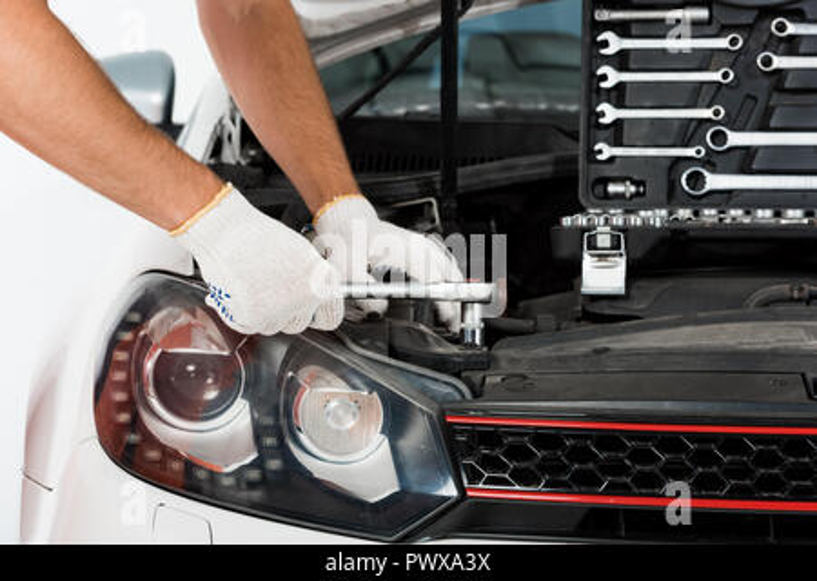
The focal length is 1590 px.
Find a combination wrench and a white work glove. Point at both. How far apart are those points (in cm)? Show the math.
Combination wrench: at (665, 44), depth ≈ 202.7 cm
White work glove: at (260, 269), depth ≈ 178.0 cm
Offset across the image ≈ 57.3 cm
Depth offset = 202.7 - 178.0 = 24.7 cm
Total distance = sqrt(offset across the image^2 + depth offset^2) = sqrt(57.3^2 + 24.7^2) = 62.4 cm
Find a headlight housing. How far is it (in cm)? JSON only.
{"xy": [269, 420], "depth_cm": 172.9}
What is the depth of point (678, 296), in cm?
204.1
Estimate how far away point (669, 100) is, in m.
2.05
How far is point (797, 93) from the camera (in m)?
2.02
